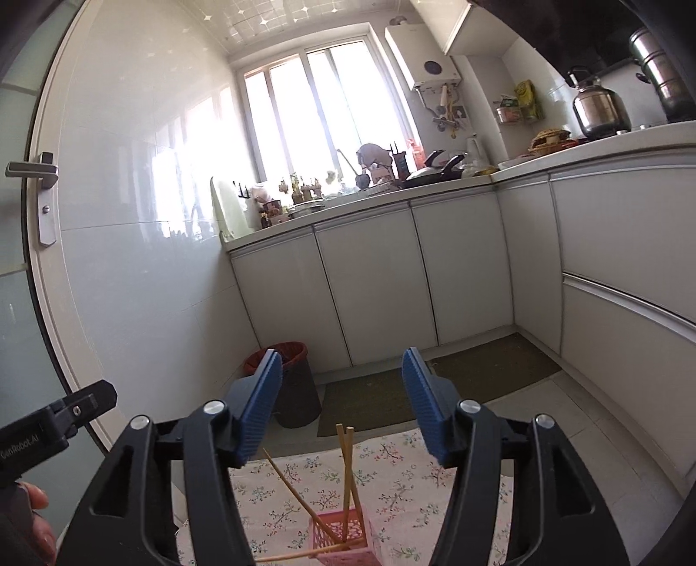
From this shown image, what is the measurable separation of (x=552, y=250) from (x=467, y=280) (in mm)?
427

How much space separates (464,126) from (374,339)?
1442mm

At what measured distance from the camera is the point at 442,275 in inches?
42.74

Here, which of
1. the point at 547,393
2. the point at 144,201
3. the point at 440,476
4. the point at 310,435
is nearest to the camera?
the point at 440,476

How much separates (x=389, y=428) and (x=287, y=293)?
69.3 cm

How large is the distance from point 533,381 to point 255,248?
1.27 m

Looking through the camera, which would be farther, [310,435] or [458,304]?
[458,304]

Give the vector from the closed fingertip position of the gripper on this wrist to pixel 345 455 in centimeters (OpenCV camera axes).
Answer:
(0.1, 16.7, 15.3)

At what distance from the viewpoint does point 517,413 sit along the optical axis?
0.69 meters

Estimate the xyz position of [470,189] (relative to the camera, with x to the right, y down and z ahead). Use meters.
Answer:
(0.536, -0.416, 0.992)

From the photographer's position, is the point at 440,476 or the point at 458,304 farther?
the point at 458,304

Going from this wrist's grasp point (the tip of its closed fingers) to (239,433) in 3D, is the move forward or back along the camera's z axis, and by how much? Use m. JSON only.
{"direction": "back", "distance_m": 0.059}

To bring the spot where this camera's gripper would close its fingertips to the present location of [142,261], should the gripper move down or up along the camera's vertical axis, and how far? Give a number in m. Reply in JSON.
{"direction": "up", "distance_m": 0.112}

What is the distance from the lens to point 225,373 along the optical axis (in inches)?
34.83

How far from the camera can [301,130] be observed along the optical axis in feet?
5.29

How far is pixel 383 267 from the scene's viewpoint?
3.592ft

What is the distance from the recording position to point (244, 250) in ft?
3.66

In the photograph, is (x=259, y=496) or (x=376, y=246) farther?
(x=376, y=246)

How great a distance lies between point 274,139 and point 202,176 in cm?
86.2

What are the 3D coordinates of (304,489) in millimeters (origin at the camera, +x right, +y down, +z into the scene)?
(-74, 380, 399)

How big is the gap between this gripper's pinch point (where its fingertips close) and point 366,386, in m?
1.11

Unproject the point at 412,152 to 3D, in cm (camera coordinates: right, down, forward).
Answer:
(43.4, -85.9, 151.1)

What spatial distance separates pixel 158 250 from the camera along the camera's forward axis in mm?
679

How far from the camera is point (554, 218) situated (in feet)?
2.10

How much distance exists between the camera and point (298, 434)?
937 millimetres

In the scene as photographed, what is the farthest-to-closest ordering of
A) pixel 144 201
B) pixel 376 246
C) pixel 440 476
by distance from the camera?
pixel 376 246 > pixel 144 201 > pixel 440 476

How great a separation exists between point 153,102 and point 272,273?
910 mm
